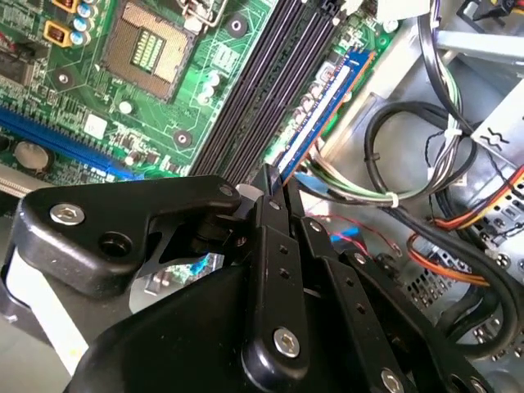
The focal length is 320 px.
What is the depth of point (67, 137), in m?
0.207
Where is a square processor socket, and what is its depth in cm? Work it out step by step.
Pixel: (148, 49)
Edges: (129, 82), (163, 18)
Size in the image = sqrt((163 - 129)^2 + (82 - 18)^2) = 72 px
Actual size ≈ 4.1 cm
Depth = focal length * actual size / size in the image = 320 * 4.1 / 72 = 18.2 cm
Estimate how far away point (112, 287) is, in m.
0.066
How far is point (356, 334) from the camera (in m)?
0.072
